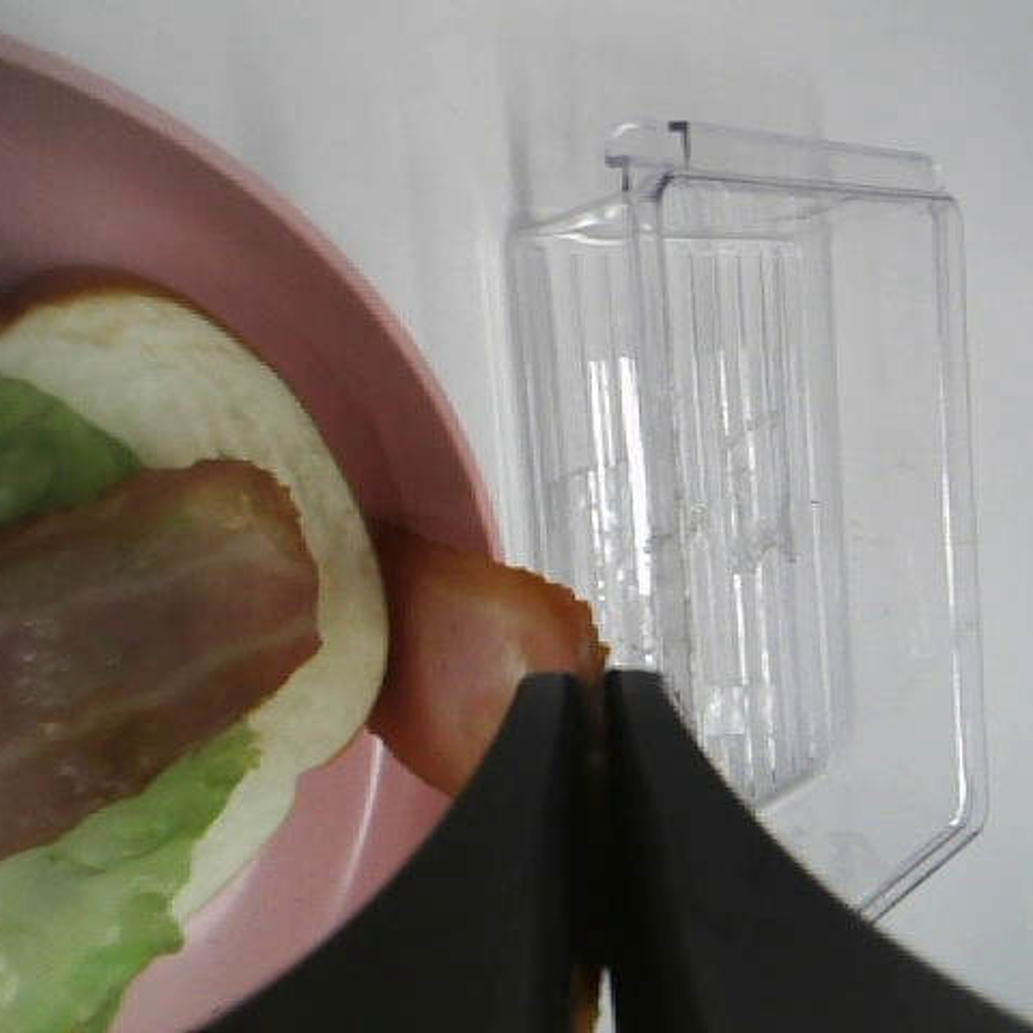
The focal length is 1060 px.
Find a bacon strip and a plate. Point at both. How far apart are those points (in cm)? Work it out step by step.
Bacon strip: pixel (82, 644), depth ≈ 15.0 cm
Plate: pixel (35, 171), depth ≈ 15.9 cm
Offset in the image plane ≈ 7.0 cm
Depth offset = 15.9 - 15.0 = 0.9 cm
Total distance = √(offset in the image plane² + depth offset²) = √(7.0² + 0.9²) = 7.1 cm
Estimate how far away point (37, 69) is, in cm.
14.5
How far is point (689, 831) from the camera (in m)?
0.084
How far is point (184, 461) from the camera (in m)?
0.167
